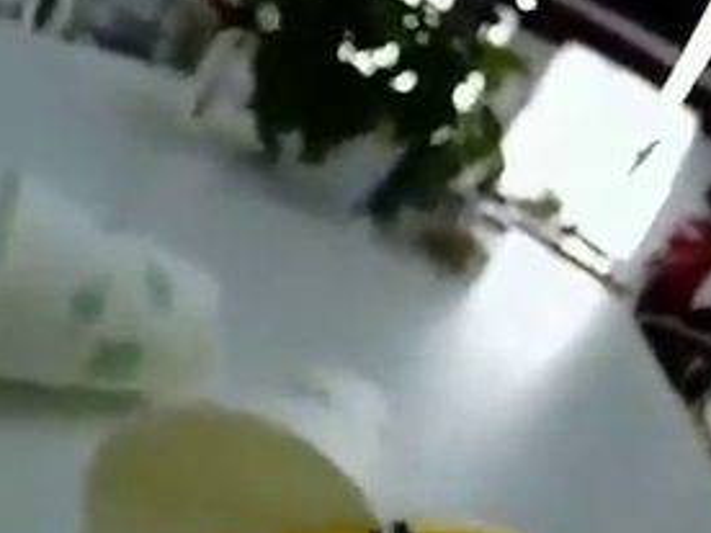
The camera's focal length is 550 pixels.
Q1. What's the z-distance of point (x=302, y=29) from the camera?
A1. Roughly 56.5 centimetres.

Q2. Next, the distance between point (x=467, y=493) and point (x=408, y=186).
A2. Roughly 50.2 centimetres.

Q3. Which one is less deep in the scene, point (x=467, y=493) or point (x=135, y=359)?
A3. Point (x=135, y=359).

